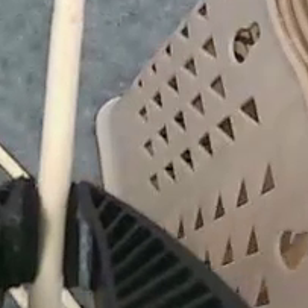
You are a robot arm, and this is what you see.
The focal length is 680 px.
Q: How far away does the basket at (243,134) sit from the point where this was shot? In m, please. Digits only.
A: 0.233
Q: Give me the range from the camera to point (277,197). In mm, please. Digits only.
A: 216
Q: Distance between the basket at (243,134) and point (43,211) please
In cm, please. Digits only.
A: 11.6
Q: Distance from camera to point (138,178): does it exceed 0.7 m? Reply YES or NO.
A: NO
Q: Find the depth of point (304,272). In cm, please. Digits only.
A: 20.4
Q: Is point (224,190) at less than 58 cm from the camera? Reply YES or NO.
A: YES
